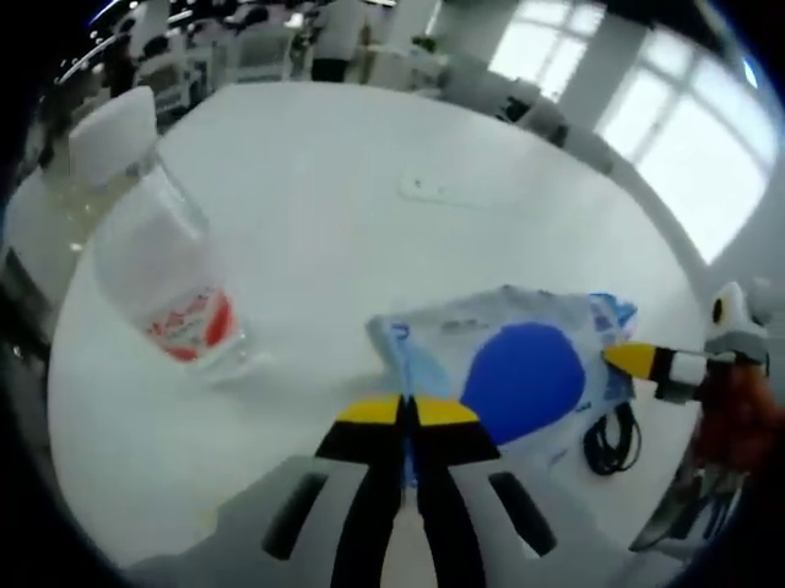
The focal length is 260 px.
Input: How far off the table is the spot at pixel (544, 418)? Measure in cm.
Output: 6.5
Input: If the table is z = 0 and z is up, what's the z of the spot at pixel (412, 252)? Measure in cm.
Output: 0.0
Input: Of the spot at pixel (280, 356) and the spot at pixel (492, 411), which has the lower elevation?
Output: spot at pixel (280, 356)
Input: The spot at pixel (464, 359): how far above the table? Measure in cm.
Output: 6.7
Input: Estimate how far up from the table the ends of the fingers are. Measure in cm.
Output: 6.0
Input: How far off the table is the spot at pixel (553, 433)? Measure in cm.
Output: 6.1
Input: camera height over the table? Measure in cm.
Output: 18.7
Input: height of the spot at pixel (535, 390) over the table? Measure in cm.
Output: 6.8
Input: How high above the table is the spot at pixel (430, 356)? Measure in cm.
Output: 6.6
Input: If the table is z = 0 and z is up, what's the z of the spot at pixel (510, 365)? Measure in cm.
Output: 6.9
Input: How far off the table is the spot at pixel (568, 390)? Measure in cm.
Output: 7.1
